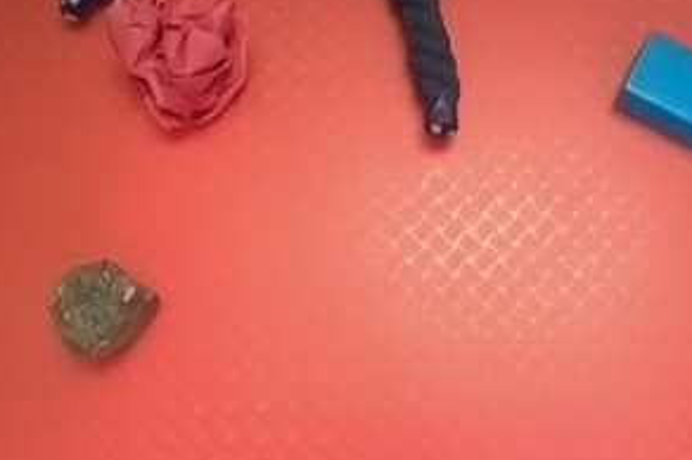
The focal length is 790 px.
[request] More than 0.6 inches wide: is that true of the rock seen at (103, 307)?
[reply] Yes.
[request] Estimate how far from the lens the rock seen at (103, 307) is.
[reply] 0.271 meters.
